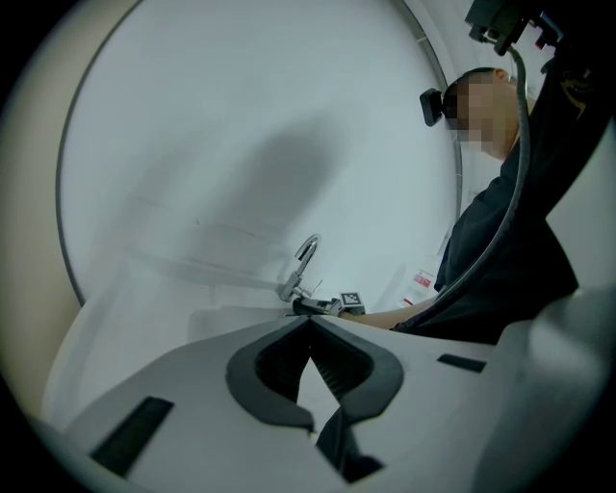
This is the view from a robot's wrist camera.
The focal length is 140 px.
> Is the spot at pixel (295, 312) nearer the camera than the spot at pixel (255, 187), or is it the reverse?
a) the spot at pixel (295, 312) b) the spot at pixel (255, 187)
b) the spot at pixel (255, 187)
> What is the distance between the camera and the spot at pixel (360, 220)?
a) 4.5 inches b) 24.3 inches c) 13.8 inches d) 7.9 inches
b) 24.3 inches
> Could you tell me how far apart the spot at pixel (315, 153) and the spot at pixel (266, 269) really are?
a) 11.4 inches b) 16.1 inches
b) 16.1 inches
> At what distance from the camera does the spot at pixel (315, 153) appear?
a) 16.0 inches b) 9.8 inches
a) 16.0 inches
> Give me the depth of the spot at pixel (266, 269).
a) 34.0 inches b) 19.0 inches
b) 19.0 inches
> The spot at pixel (426, 172) is how far from the camera?
a) 30.6 inches b) 15.5 inches c) 7.9 inches d) 4.0 inches
a) 30.6 inches
> What's the range from the camera to the spot at pixel (214, 169)?
a) 7.0 inches b) 11.7 inches c) 32.2 inches d) 19.4 inches
b) 11.7 inches
